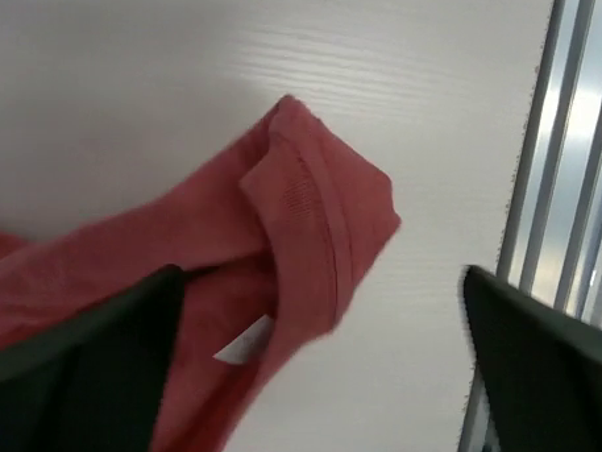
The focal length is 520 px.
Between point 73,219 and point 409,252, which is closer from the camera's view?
point 73,219

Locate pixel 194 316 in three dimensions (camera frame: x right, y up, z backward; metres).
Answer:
(-0.051, -0.044, -0.254)

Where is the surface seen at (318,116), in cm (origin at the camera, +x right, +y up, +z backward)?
(0.9, 5.8, -27.2)

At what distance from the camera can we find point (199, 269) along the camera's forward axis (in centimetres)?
25.1

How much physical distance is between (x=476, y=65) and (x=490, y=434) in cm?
21.8

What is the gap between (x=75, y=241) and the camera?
0.235m

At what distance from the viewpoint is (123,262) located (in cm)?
23.9

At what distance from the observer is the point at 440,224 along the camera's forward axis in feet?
0.994

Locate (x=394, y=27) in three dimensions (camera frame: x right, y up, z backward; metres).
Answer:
(0.049, 0.104, -0.265)

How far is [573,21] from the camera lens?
27.8 centimetres

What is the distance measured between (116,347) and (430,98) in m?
0.228

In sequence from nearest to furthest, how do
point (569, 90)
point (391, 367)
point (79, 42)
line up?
point (79, 42)
point (569, 90)
point (391, 367)

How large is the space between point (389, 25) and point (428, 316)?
17.4cm

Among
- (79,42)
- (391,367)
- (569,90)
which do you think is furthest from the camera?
(391,367)

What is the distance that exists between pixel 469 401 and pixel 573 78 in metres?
0.217

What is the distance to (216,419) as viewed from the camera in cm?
27.7

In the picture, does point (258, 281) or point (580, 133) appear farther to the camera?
point (580, 133)

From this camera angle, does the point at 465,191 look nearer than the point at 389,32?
No

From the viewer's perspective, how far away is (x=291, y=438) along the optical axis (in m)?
0.330

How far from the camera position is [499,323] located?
108mm

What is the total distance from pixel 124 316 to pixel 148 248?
14.0 cm

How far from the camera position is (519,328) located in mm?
98

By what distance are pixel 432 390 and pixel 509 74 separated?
0.204 meters
